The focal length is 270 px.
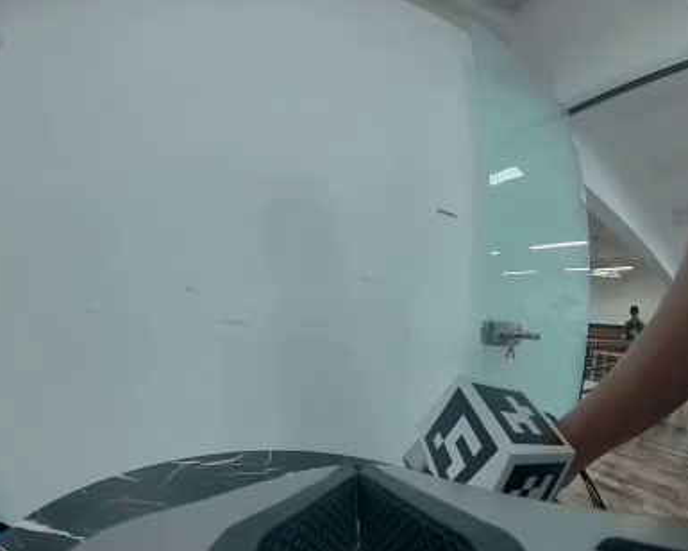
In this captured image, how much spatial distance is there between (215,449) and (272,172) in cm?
60.4

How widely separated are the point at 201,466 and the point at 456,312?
0.701m

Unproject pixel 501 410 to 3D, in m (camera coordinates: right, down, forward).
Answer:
(0.089, 0.072, 0.124)

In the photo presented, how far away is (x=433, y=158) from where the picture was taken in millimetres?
709

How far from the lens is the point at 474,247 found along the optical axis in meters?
0.733

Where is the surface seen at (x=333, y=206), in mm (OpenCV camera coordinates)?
(-24, -153, 606)

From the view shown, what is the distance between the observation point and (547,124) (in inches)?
37.43

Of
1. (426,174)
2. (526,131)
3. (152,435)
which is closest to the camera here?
(152,435)

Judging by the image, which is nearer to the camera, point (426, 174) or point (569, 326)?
point (426, 174)

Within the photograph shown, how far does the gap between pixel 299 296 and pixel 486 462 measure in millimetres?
495

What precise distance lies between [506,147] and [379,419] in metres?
0.952

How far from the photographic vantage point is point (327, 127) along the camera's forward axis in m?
0.619

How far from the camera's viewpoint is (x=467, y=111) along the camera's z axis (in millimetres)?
777

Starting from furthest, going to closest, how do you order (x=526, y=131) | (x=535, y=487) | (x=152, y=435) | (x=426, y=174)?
(x=526, y=131) → (x=426, y=174) → (x=152, y=435) → (x=535, y=487)

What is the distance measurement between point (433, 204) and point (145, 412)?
828mm

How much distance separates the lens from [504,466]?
9.3 cm

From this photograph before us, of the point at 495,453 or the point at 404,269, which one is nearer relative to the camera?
the point at 495,453

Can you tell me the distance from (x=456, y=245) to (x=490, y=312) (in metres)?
0.229

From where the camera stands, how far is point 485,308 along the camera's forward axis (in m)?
0.731

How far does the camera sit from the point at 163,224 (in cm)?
49.4

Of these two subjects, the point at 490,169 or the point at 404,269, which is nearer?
the point at 404,269

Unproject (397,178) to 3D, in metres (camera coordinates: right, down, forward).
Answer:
(0.129, -0.244, 0.666)

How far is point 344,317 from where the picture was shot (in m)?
0.591
